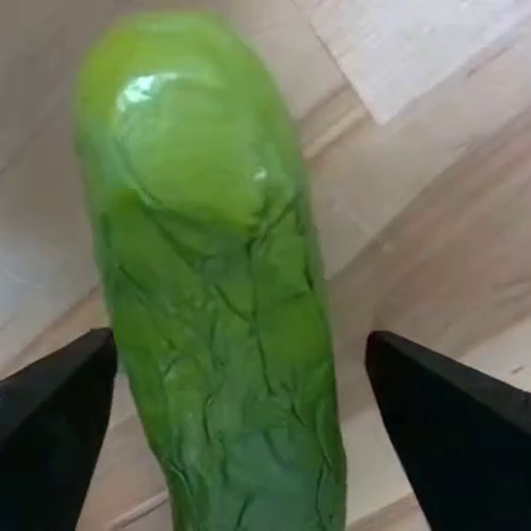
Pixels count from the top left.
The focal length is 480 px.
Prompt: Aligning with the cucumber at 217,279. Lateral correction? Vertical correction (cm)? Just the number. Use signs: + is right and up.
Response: -0.9, +2.5

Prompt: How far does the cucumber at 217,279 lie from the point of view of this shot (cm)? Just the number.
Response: 8.4

